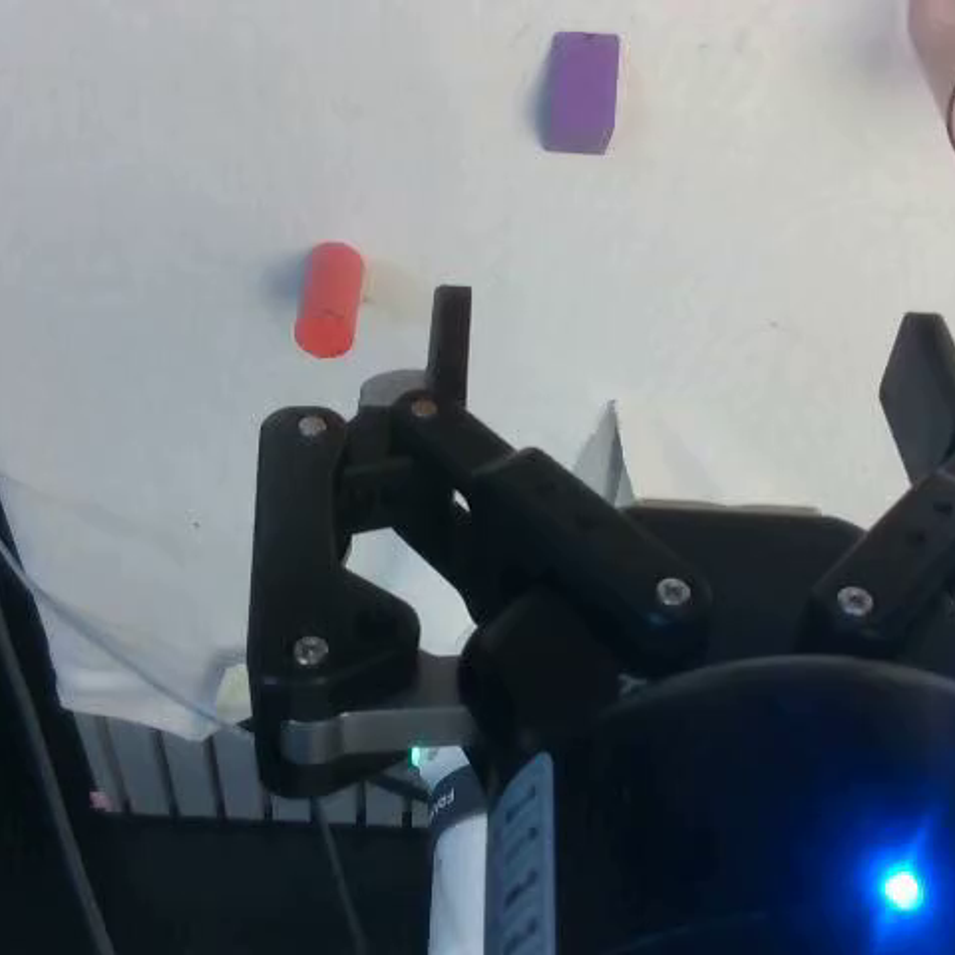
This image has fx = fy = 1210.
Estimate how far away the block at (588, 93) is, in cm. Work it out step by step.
True size ~ 3.0 cm
Edge pixels: (548, 91), (615, 95)
Size in pixels = sqrt((615 - 548)**2 + (95 - 91)**2) = 67 px
Depth = focal length * true size / size in pixels = 1210 * 3.0 / 67 = 54.2 cm
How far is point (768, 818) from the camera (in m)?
0.106
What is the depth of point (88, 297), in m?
0.644
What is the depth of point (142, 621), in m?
0.846
